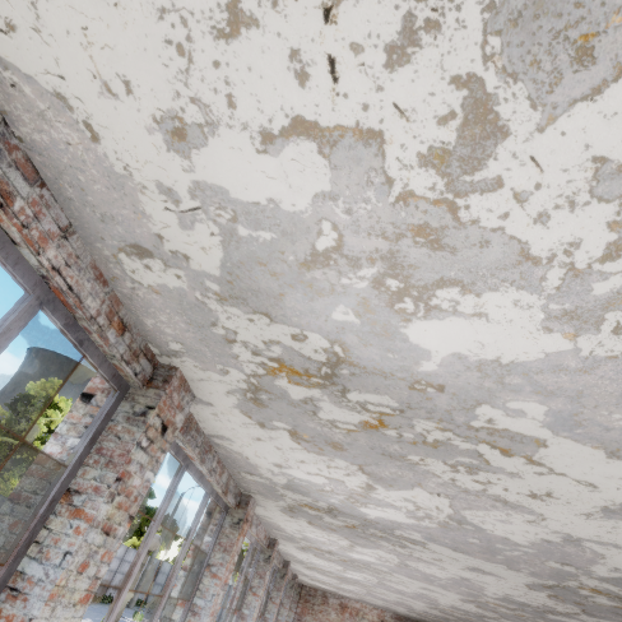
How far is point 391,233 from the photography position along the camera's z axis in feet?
6.20

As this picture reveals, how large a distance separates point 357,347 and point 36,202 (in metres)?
2.02

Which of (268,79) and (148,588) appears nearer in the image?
(268,79)

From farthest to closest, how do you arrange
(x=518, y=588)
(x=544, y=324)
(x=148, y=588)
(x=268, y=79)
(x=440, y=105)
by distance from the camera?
(x=148, y=588)
(x=518, y=588)
(x=544, y=324)
(x=268, y=79)
(x=440, y=105)

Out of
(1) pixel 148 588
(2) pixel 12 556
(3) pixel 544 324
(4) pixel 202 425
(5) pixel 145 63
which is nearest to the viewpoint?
(5) pixel 145 63

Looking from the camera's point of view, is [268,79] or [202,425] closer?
[268,79]

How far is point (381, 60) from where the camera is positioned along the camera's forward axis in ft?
4.50

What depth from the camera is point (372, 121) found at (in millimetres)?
1530

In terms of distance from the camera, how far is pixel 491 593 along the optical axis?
8287 mm

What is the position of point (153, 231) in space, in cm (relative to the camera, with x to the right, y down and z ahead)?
(-89, -45, 239)

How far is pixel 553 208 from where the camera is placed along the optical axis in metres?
1.56

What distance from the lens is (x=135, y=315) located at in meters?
3.24

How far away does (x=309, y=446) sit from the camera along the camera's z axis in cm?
443

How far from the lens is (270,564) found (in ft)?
34.7

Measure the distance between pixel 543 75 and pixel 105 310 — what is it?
2880 mm

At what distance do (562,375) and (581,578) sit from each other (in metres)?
5.22

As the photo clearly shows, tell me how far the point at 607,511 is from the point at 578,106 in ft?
12.5

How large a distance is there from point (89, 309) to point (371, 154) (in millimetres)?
2206

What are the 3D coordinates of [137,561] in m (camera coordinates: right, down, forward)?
(-1.89, 2.73, 4.40)

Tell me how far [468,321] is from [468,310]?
10 centimetres

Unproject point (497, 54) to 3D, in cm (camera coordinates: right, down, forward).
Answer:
(57, -78, 126)

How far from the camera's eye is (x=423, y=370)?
2658mm

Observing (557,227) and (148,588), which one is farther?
(148,588)
